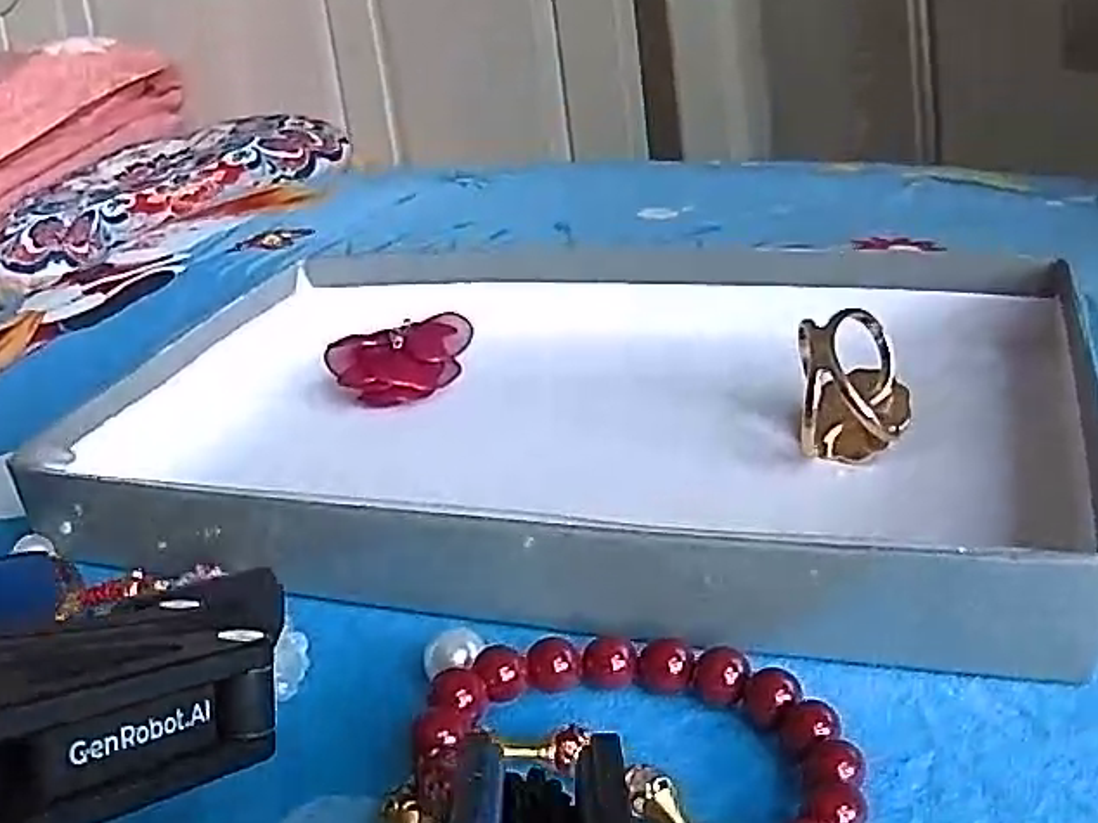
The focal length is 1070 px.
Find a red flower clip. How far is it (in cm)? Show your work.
Location: (416, 361)
Edges: (336, 380), (462, 349)
Span in pixels = sqrt((462 - 336)**2 + (380 - 349)**2) = 130 px
Physical span ~ 4.4 cm
Depth = focal length * physical span / span in pixels = 1070 * 4.4 / 130 = 36.2 cm
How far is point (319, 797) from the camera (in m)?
0.209
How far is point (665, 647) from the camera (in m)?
0.219
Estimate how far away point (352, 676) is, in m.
0.241
